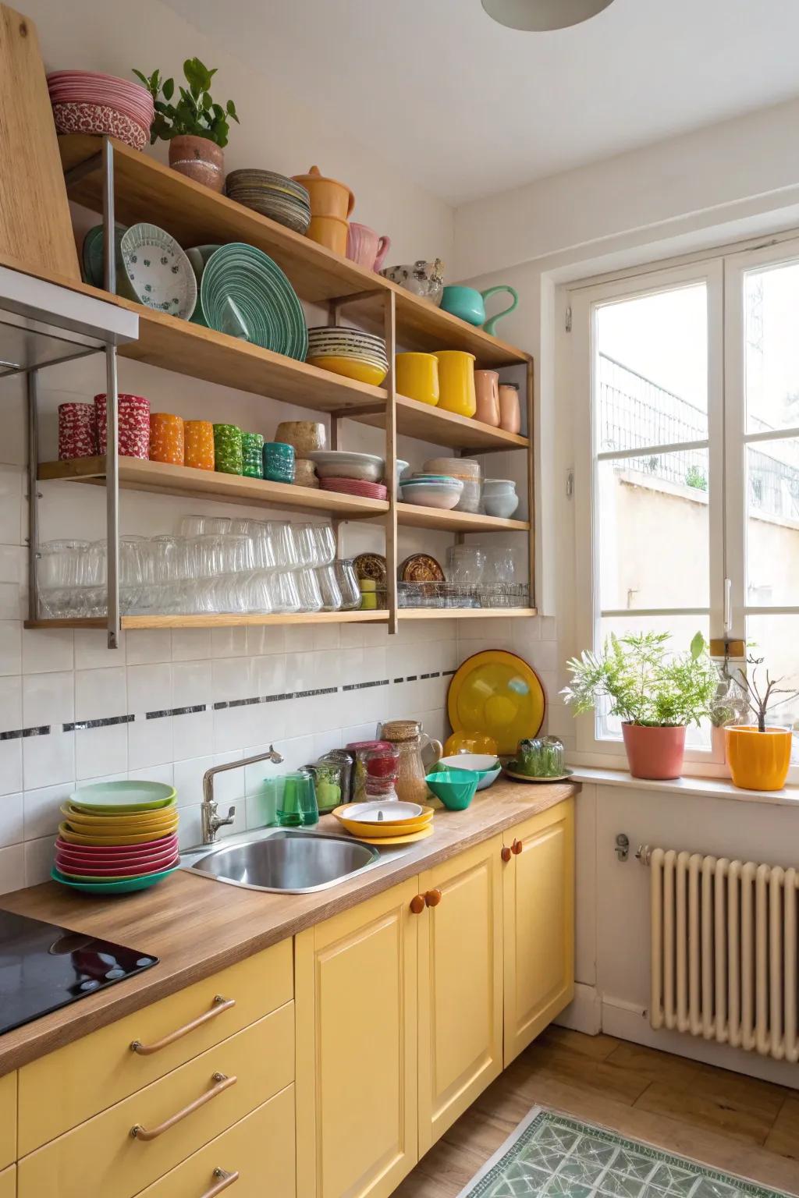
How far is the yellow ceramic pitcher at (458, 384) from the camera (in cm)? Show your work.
Edges: (455, 350), (458, 415)
Real size ≈ 20.6 cm
Size in pixels = √((458 - 455)² + (415 - 350)²) = 65 px
Focal length ≈ 850 px
Depth = focal length · real size / size in pixels = 850 · 20.6 / 65 = 269.4 cm
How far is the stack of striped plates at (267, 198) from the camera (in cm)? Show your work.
Edges: (226, 175), (310, 218)
Real size ≈ 22.1 cm
Size in pixels = √((310 - 226)² + (218 - 175)²) = 94 px
Depth = focal length · real size / size in pixels = 850 · 22.1 / 94 = 199.8 cm
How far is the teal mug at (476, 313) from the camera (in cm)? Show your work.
Edges: (439, 306), (517, 305)
Real size ≈ 25.5 cm
Size in pixels = √((517 - 439)² + (306 - 305)²) = 78 px
Depth = focal length · real size / size in pixels = 850 · 25.5 / 78 = 277.9 cm
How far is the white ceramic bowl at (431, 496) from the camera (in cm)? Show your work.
Edges: (400, 488), (461, 496)
Real size ≈ 18.2 cm
Size in pixels = √((461 - 400)² + (496 - 488)²) = 62 px
Depth = focal length · real size / size in pixels = 850 · 18.2 / 62 = 249.5 cm
